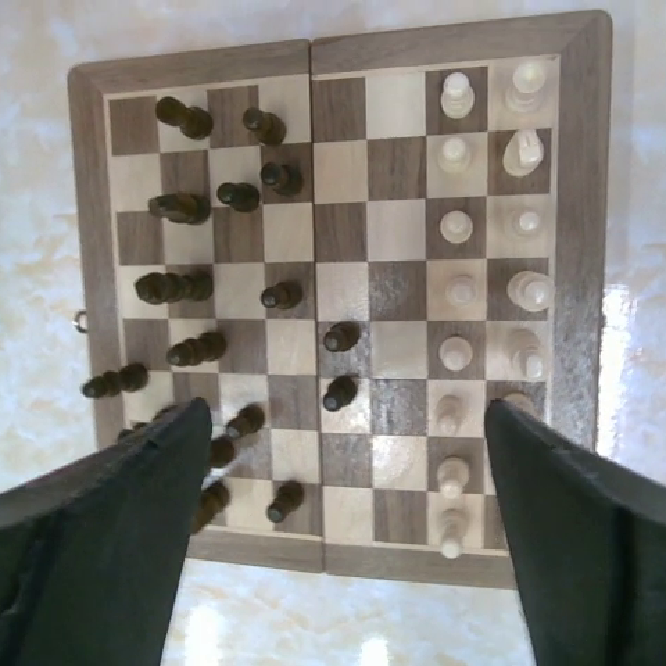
**In the direction the gripper is pointing, how far off is the board at 357,239? (in m)**
around 0.140 metres

**Along the gripper's axis, how far is the dark pawn at 193,121 ahead of the jaws? (in m)**
around 0.182 metres

**Is the board at 357,239 on the gripper's line, within 0.02 metres?**
no

**Tell me the sideways distance I'd have to cover to line up with the dark pawn at 193,121. (in m)**
0.082 metres to the left

